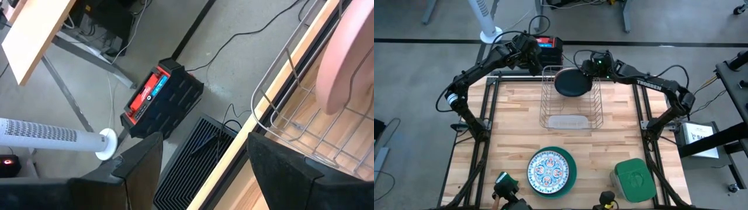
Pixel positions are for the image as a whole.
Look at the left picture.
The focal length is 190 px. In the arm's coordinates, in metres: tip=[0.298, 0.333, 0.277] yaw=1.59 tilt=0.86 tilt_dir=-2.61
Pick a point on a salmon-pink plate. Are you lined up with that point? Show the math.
Salmon-pink plate: pixel (348, 55)
Spot straight below the gripper: (273, 166)
Gap right in the picture ≈ 0.106 m
Gap up in the picture ≈ 0.093 m
Picture right, in the arm's axes = (cos(yaw), sin(yaw)) = (cos(1.59), sin(1.59)) = (-0.019, 1.000)
Picture up, in the arm's axes = (-sin(yaw), cos(yaw)) = (-1.000, -0.019)
Move = gap right * picture right + gap up * picture up = 0.106 * (-0.019, 1.000) + 0.093 * (-1.000, -0.019) = (-0.095, 0.104) m
Target = tip + move = (0.298, 0.333) + (-0.095, 0.104) = (0.203, 0.437) m
Distance to move = sqrt((-0.095)^2 + 0.104^2) = 0.141 m
Lined up (within 0.02 m)? 0.141 >= 0.02, so no
